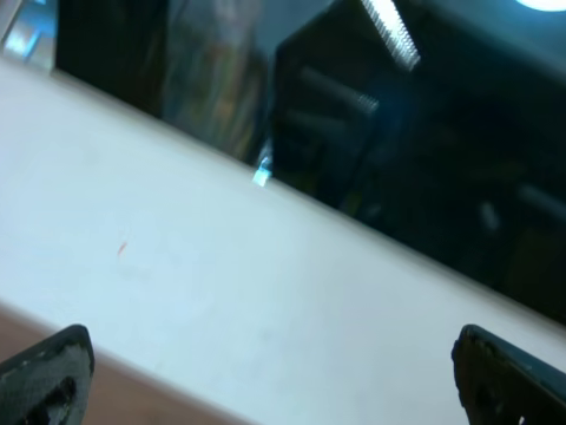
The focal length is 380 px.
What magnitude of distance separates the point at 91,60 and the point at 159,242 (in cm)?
48.2

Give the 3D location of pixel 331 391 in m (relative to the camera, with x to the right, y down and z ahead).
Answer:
(0.089, 0.326, 0.700)

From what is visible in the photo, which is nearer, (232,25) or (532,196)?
(232,25)

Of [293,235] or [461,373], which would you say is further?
[293,235]

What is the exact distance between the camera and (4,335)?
1.856ft

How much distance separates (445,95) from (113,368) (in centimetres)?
102.3

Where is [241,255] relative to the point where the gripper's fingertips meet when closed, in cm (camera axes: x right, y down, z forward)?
(-7.1, 4.3, 58.9)

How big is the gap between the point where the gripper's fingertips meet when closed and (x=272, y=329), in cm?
62.0

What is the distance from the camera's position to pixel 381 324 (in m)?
0.721

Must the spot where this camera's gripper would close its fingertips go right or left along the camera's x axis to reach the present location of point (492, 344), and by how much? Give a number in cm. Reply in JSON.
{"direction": "right", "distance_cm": 4.7}

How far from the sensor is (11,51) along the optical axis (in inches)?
26.82

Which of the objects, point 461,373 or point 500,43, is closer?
point 461,373

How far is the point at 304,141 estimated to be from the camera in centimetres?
97.1

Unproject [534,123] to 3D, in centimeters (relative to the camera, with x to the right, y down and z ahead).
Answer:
(71.7, -25.4, 110.5)

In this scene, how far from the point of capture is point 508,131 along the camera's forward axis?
3.580ft

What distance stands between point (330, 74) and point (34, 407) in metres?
1.009

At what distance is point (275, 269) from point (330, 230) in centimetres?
12.5

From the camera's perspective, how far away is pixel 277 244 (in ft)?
2.280

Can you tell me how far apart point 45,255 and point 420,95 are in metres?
0.955

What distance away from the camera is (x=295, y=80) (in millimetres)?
969

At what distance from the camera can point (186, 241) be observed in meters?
0.671

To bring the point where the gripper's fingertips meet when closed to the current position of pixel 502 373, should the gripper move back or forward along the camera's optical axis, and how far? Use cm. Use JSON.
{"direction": "back", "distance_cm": 2.1}

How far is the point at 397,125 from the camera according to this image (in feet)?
3.364

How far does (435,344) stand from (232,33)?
0.806 metres

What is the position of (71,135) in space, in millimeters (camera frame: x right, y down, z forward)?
(-369, -134, 652)

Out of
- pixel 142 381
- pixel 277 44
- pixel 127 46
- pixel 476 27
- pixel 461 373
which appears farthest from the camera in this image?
pixel 476 27

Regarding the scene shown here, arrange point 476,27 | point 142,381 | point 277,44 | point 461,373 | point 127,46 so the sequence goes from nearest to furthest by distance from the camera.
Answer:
point 461,373
point 142,381
point 127,46
point 277,44
point 476,27
